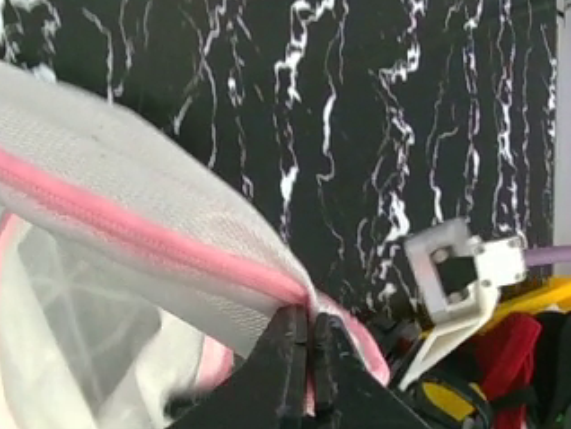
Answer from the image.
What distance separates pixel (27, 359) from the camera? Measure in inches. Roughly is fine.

14 in.

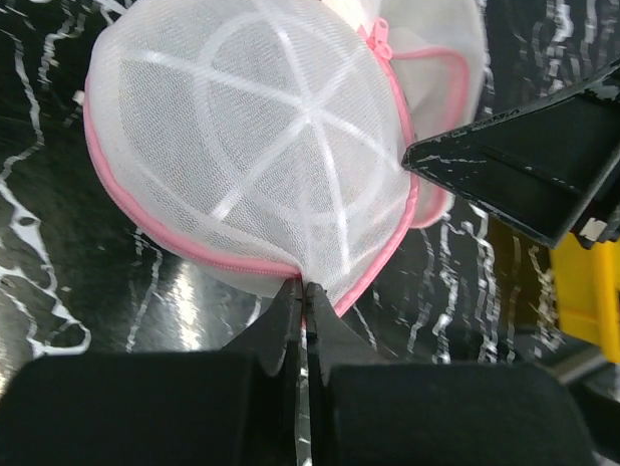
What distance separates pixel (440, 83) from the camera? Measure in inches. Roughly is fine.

10 in.

